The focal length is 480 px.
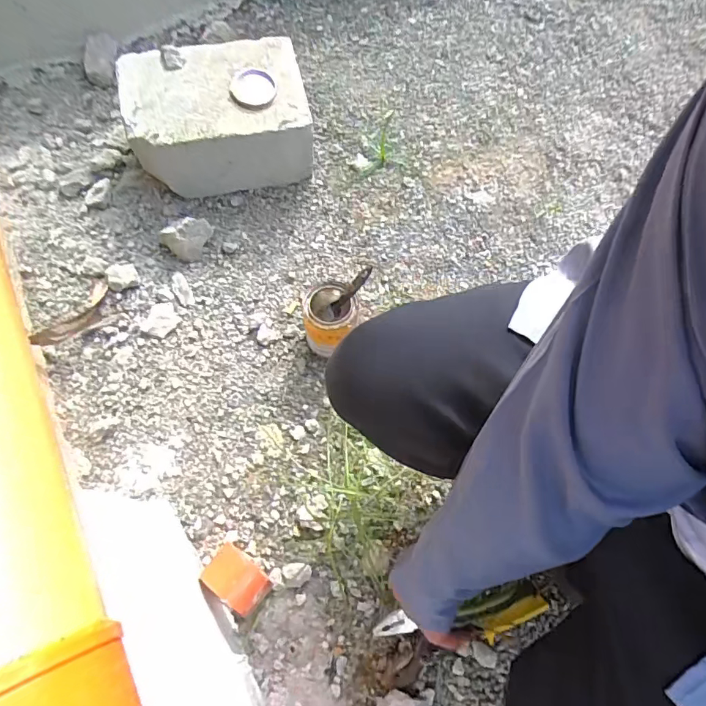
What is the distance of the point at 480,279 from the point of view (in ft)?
2.695

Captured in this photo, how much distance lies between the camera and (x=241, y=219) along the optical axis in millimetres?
839

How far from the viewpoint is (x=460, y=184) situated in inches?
34.56

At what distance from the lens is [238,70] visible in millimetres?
735

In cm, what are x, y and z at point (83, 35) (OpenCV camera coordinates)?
(-50.9, -60.0, 90.0)

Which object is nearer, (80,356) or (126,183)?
(80,356)

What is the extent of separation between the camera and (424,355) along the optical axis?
0.421 meters

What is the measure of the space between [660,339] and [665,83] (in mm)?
1098

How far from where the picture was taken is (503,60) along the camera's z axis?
98.0 centimetres

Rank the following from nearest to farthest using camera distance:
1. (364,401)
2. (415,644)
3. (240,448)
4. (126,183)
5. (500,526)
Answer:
(500,526) → (364,401) → (415,644) → (240,448) → (126,183)

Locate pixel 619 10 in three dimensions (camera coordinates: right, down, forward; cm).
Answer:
(59.8, -76.9, 107.0)

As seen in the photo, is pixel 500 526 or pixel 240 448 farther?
pixel 240 448

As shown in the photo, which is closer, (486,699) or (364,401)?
(364,401)

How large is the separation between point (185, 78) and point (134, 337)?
402mm

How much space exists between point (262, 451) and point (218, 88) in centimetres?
55.3

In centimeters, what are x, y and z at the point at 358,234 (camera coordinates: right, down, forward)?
(0.9, -20.8, 83.7)

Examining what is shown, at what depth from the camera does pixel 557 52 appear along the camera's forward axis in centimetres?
100.8

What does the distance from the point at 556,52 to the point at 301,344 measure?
84.5cm

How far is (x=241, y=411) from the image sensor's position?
71.3 centimetres

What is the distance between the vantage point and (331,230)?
2.747 ft

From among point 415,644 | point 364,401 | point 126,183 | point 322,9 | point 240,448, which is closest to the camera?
point 364,401

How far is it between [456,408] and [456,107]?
2.440ft

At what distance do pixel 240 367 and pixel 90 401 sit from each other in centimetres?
21.6
